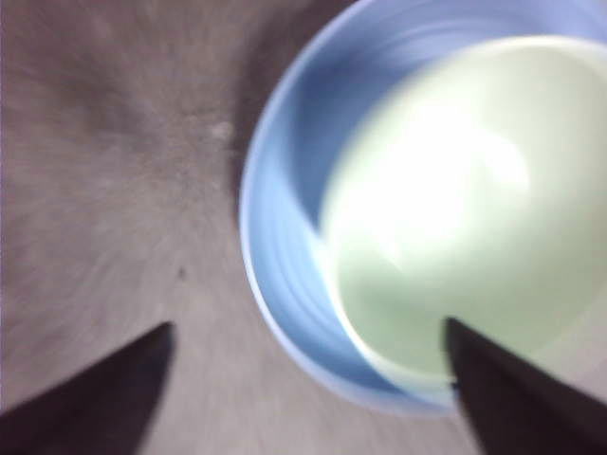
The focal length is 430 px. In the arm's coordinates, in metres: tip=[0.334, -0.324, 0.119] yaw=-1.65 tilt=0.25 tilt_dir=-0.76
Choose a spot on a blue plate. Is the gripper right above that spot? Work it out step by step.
Blue plate: at (380, 40)
Spot straight below the gripper: (284, 261)
Offset right in the image: about 0.043 m
Offset up in the image: about 0.100 m
Image right, in the arm's axes = (cos(yaw), sin(yaw)) = (cos(-1.65), sin(-1.65)) = (-0.079, -0.997)
Image up, in the arm's axes = (-sin(yaw), cos(yaw)) = (0.997, -0.079)
Move = offset right * image right + offset up * image up = 0.043 * (-0.079, -0.997) + 0.100 * (0.997, -0.079) = (0.096, -0.051) m
New position = tip + move = (0.334, -0.324) + (0.096, -0.051) = (0.430, -0.375) m
Distance to move = sqrt(0.096^2 + (-0.051)^2) = 0.109 m
Lined up (within 0.02 m)? 0.109 >= 0.02, so no
